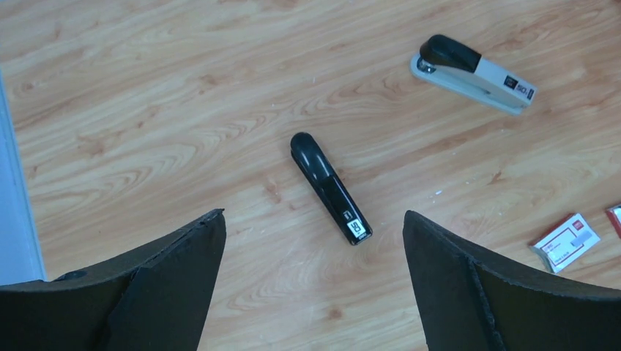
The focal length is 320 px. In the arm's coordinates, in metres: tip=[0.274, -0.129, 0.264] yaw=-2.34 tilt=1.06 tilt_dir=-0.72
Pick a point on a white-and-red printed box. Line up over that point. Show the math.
White-and-red printed box: pixel (572, 238)
Going straight down, the gripper lands at: (331, 226)
Error right in the picture ≈ 0.285 m
Error up in the picture ≈ -0.011 m
Picture right, in the arm's axes = (cos(yaw), sin(yaw)) = (cos(-2.34), sin(-2.34)) = (-0.696, -0.718)
Picture up, in the arm's axes = (-sin(yaw), cos(yaw)) = (0.718, -0.696)
Move = error right × picture right + error up × picture up = 0.285 × (-0.696, -0.718) + (-0.011) × (0.718, -0.696) = (-0.206, -0.197) m
New position = tip + move = (0.274, -0.129) + (-0.206, -0.197) = (0.068, -0.326) m
Distance to move = √((-0.206)² + (-0.197)²) = 0.285 m
Lined up already (within 0.02 m)? 0.285 ≥ 0.02, so no
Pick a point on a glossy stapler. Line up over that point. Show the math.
Glossy stapler: pixel (449, 65)
Going straight down, the gripper lands at: (331, 226)
Error right in the picture ≈ 0.140 m
Error up in the picture ≈ 0.188 m
Picture right, in the arm's axes = (cos(yaw), sin(yaw)) = (cos(-2.34), sin(-2.34)) = (-0.696, -0.718)
Picture up, in the arm's axes = (-sin(yaw), cos(yaw)) = (0.718, -0.696)
Move = error right × picture right + error up × picture up = 0.140 × (-0.696, -0.718) + 0.188 × (0.718, -0.696) = (0.038, -0.231) m
New position = tip + move = (0.274, -0.129) + (0.038, -0.231) = (0.312, -0.360) m
Distance to move = √(0.038² + (-0.231)²) = 0.234 m
Lined up already (within 0.02 m)? 0.234 ≥ 0.02, so no
